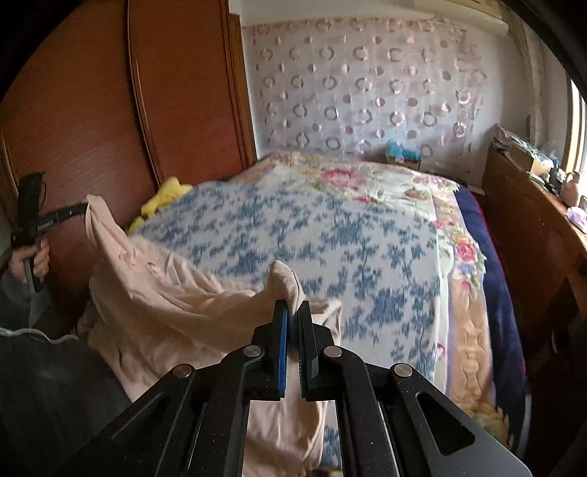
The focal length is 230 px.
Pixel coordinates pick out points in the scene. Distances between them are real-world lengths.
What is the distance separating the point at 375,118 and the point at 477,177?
3.511 ft

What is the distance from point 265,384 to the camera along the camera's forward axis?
0.225 ft

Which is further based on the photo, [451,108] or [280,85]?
[280,85]

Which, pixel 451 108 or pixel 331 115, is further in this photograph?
pixel 331 115

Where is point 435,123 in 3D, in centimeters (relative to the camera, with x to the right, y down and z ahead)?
(120.9, -108.1, 143.3)

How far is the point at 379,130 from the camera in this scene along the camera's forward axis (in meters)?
1.708

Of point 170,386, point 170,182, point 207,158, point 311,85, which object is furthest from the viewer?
point 311,85

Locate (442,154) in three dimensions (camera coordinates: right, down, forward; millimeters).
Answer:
(1306, -845, 1557)

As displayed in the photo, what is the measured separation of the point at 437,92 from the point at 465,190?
3.211 feet

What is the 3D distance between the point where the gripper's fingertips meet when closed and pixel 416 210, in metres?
0.921

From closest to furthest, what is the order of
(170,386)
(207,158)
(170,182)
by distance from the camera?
1. (170,386)
2. (170,182)
3. (207,158)

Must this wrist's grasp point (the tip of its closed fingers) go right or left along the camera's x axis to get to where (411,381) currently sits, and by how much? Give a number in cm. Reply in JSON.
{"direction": "right", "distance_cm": 3.9}

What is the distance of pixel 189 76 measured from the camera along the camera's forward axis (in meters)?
0.810

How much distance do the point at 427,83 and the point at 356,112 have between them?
2.373 feet

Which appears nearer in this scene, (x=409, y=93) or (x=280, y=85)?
(x=409, y=93)

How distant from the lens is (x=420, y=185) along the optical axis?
1.081m

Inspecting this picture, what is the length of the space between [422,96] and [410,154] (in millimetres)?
552

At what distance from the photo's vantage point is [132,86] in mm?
585

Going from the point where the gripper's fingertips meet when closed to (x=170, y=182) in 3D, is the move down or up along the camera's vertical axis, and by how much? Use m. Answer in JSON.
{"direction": "up", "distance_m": 0.280}

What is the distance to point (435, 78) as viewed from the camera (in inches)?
46.69

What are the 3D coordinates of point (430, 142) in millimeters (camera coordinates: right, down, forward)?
(1192, -938, 1557)

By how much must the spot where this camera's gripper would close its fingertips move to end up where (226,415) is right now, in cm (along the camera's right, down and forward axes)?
(-2.0, 0.9, -7.9)

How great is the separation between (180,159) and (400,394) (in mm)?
1212

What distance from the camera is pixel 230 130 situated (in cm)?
124.9

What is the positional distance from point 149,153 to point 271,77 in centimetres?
160.4

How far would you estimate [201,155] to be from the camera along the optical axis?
43.43 inches

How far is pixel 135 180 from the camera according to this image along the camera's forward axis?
2.607 feet
